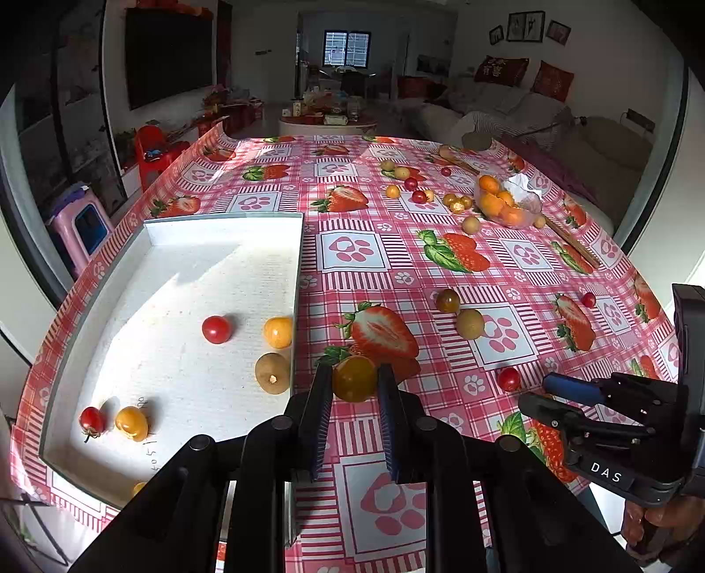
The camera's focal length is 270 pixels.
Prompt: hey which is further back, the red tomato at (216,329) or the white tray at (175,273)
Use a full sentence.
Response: Between the red tomato at (216,329) and the white tray at (175,273), the greater distance from the camera belongs to the white tray.

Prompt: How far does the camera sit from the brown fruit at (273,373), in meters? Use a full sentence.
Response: The estimated depth of the brown fruit at (273,373) from the camera is 0.164 m.

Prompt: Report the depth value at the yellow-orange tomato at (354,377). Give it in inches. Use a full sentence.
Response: Seen from the camera, the yellow-orange tomato at (354,377) lies at a depth of 4.3 in.

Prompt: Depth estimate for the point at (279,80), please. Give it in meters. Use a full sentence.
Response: The depth of the point at (279,80) is 3.322 m.

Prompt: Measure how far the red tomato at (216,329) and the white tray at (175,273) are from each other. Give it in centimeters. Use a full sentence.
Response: The straight-line distance between the red tomato at (216,329) and the white tray at (175,273) is 11.5 cm.

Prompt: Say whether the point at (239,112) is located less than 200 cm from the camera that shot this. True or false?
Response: false

